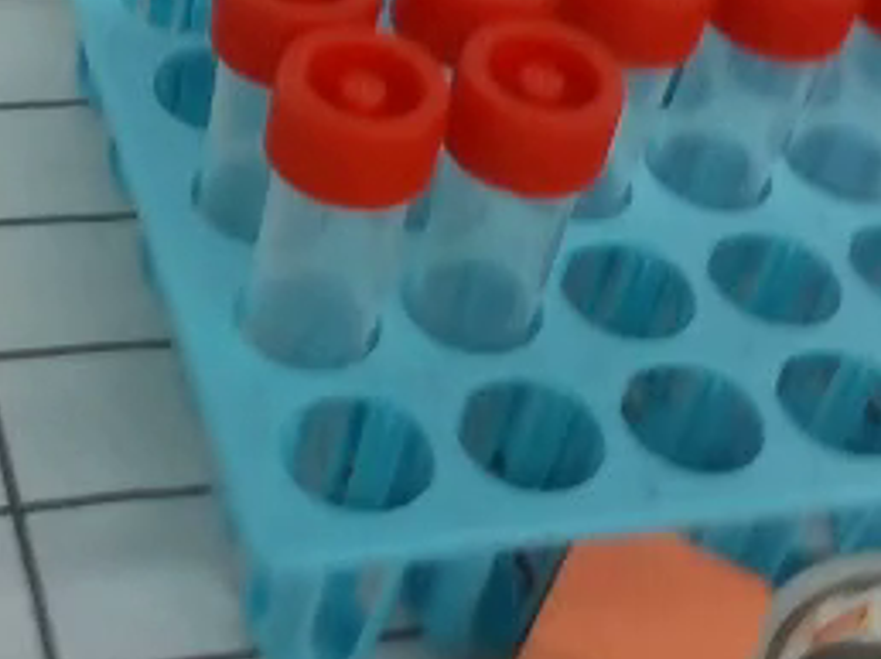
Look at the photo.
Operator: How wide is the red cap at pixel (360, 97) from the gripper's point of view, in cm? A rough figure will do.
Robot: Maybe 3 cm.
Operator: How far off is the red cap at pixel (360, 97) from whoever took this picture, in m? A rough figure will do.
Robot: Estimated at 0.34 m.
